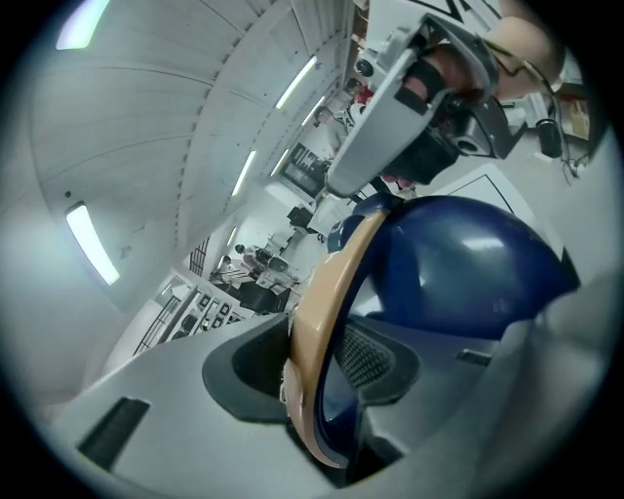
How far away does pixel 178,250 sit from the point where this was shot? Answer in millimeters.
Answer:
Roughly 2776 mm.
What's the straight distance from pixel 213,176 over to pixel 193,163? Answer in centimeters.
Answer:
They're about 97.1 cm apart.
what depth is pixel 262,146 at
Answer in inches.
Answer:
Close to 146.4 in.
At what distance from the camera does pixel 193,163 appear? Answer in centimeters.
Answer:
It's roughly 169.6 cm from the lens.
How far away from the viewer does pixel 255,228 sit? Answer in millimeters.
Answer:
Close to 5353 mm.
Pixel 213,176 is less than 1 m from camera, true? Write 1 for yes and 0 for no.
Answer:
0
